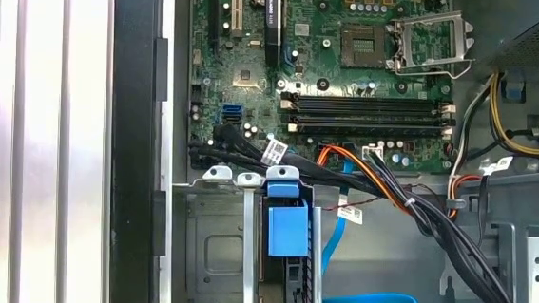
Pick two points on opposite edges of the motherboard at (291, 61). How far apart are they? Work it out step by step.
Real span ≈ 23.7 cm
Edges: (192, 59), (454, 65)
Span in pixels = √((454 - 192)² + (65 - 59)²) = 262 px
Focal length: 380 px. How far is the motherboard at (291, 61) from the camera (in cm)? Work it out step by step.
Depth = focal length · real span / span in pixels = 380 · 23.7 / 262 = 34.4 cm
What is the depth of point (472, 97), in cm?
37.1
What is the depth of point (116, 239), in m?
0.17
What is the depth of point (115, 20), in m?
0.18
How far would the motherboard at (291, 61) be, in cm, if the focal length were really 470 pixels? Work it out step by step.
Depth = focal length · real span / span in pixels = 470 · 23.7 / 262 = 42.5 cm
